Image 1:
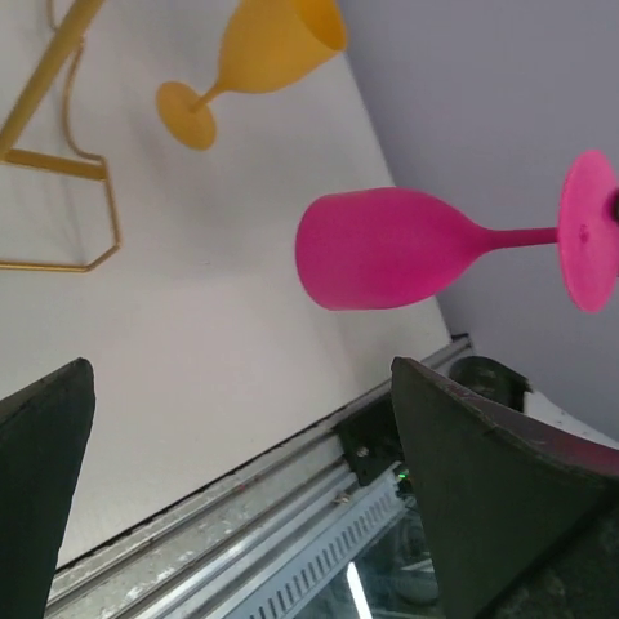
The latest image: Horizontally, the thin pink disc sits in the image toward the right.
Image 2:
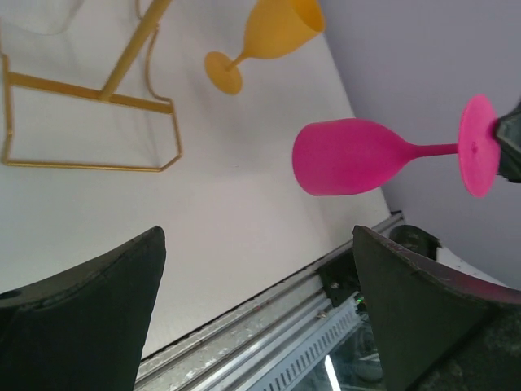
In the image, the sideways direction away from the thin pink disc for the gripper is left.
